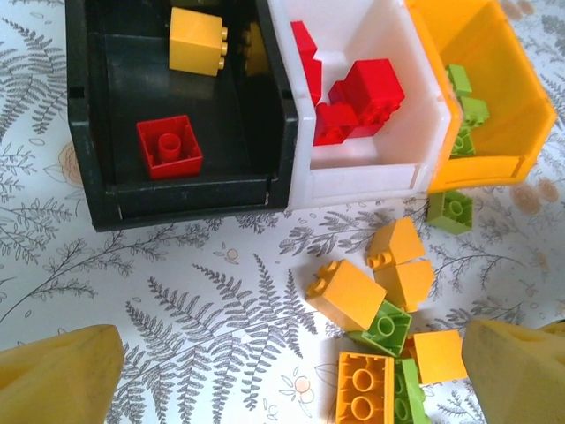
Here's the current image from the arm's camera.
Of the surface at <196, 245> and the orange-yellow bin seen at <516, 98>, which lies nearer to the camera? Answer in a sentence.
It's the surface at <196, 245>.

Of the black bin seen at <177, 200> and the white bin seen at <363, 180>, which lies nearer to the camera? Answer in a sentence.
It's the black bin.

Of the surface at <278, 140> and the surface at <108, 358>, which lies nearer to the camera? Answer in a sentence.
It's the surface at <108, 358>.

